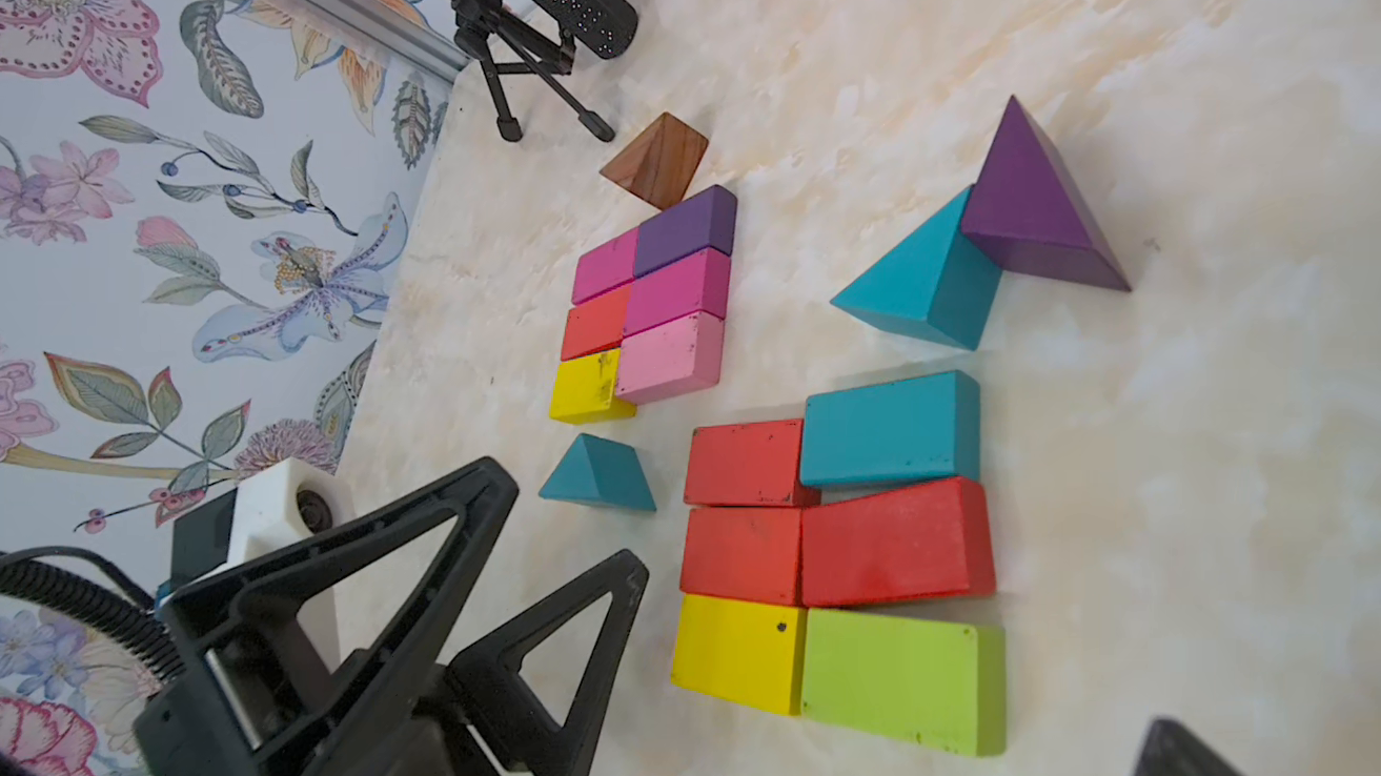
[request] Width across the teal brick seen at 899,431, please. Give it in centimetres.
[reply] ~2.9 centimetres
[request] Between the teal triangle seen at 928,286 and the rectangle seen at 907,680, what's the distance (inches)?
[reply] ~4.1 inches
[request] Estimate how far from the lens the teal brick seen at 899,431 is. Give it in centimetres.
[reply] ~21.7 centimetres
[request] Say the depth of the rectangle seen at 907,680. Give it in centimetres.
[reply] ~19.3 centimetres
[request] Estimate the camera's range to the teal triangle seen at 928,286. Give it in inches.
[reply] ~8.1 inches
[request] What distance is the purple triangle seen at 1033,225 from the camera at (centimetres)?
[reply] ~19.1 centimetres
